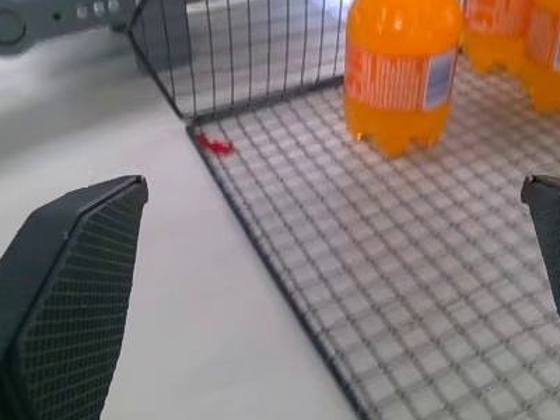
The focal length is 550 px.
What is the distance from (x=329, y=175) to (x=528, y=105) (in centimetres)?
14.9

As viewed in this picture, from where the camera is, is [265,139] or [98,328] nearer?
[98,328]

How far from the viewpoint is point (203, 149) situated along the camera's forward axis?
1.124ft

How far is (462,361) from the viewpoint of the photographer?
0.225m

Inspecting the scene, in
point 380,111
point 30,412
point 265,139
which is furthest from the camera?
point 265,139

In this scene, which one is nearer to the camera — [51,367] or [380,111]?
[51,367]

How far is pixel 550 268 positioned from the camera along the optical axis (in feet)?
0.308

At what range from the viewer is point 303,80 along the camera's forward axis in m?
0.395

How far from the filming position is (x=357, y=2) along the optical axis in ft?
0.931

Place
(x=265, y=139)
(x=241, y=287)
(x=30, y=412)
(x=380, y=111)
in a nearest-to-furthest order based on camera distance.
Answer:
(x=30, y=412), (x=241, y=287), (x=380, y=111), (x=265, y=139)

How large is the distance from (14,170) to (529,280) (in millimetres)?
298

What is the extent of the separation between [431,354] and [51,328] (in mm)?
191

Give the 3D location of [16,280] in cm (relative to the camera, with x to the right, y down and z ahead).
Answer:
(-3.1, 0.8, 6.5)

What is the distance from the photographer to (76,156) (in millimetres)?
350

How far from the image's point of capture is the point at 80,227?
0.241ft

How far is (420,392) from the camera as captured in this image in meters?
0.217

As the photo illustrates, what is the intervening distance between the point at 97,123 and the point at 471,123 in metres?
0.248

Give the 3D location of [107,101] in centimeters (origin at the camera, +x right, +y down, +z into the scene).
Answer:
(-12.6, -7.9, 39.8)

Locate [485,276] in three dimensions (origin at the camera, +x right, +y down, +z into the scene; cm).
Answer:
(9.4, 3.0, 25.6)

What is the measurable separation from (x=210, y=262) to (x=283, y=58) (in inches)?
8.11

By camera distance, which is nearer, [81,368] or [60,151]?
[81,368]

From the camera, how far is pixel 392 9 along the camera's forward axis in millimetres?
269

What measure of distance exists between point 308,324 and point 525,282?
0.101 metres
